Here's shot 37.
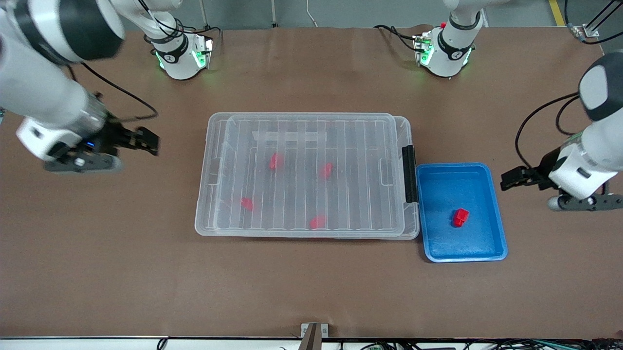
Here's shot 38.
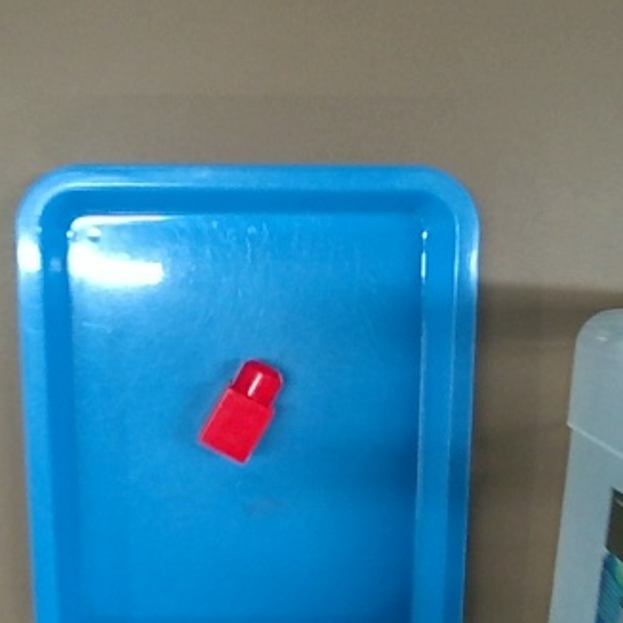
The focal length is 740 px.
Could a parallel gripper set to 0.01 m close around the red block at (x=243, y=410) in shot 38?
no
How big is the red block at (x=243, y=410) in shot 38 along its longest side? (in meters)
0.060 m
